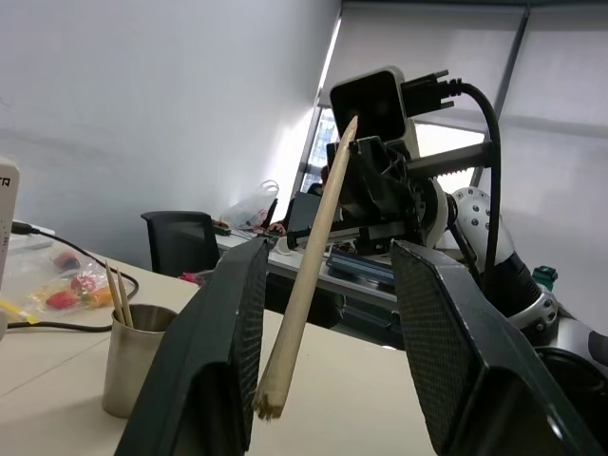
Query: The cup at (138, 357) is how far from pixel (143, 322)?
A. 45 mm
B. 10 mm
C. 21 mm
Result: A
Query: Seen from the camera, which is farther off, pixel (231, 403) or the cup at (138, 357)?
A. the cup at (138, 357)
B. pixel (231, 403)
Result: A
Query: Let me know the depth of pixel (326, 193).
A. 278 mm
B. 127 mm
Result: B
